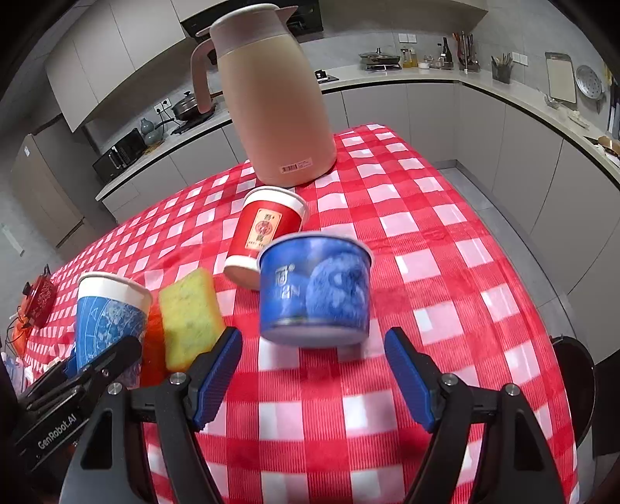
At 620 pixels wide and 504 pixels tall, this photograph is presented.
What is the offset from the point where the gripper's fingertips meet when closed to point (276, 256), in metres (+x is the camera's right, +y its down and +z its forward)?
(-0.022, -0.043, 0.011)

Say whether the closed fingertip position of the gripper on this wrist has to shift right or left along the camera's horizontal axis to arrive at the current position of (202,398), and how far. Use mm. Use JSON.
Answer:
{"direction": "left", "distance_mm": 40}

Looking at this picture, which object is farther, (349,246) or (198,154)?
(198,154)

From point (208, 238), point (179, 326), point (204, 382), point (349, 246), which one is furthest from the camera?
point (208, 238)

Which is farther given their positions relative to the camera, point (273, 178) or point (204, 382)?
point (273, 178)

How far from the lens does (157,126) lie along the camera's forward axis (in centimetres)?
131.8

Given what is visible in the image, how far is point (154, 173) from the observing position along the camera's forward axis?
1387 mm

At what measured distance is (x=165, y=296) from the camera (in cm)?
22.1

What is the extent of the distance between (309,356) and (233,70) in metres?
0.308

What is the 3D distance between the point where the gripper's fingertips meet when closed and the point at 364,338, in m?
0.034

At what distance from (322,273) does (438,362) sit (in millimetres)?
107

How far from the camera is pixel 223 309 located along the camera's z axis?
22.0 centimetres

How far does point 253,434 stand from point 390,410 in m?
0.101

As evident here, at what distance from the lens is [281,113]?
23.5 centimetres

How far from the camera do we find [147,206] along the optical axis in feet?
5.174

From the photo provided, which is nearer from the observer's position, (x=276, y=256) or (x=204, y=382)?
(x=204, y=382)

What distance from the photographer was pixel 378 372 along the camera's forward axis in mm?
151

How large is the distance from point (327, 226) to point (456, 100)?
1774 millimetres

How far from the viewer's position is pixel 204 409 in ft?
0.221

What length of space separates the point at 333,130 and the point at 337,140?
118.5cm

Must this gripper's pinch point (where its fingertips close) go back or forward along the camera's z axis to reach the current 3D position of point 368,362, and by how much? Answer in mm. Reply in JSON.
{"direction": "forward", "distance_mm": 29}

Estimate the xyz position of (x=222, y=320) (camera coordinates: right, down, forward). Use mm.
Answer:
(-83, 49, 205)

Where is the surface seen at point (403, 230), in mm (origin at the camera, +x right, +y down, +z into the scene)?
(92, -36, 223)

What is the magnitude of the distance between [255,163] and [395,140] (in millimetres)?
235

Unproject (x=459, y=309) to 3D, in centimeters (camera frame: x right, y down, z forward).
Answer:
(11.7, 3.3, 16.0)

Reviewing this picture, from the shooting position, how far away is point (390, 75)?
1095 mm

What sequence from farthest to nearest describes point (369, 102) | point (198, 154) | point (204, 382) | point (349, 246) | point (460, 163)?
point (460, 163), point (198, 154), point (369, 102), point (349, 246), point (204, 382)
